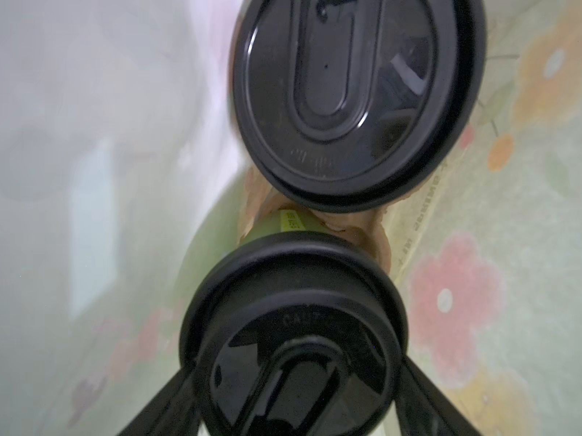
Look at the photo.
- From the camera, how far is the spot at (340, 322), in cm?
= 7.7
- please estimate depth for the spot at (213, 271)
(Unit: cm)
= 9.0
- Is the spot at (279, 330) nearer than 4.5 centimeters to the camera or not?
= no
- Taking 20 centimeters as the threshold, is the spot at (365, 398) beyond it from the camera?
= no
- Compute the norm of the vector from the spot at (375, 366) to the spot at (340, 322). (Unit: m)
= 0.020
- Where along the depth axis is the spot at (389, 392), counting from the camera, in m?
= 0.082
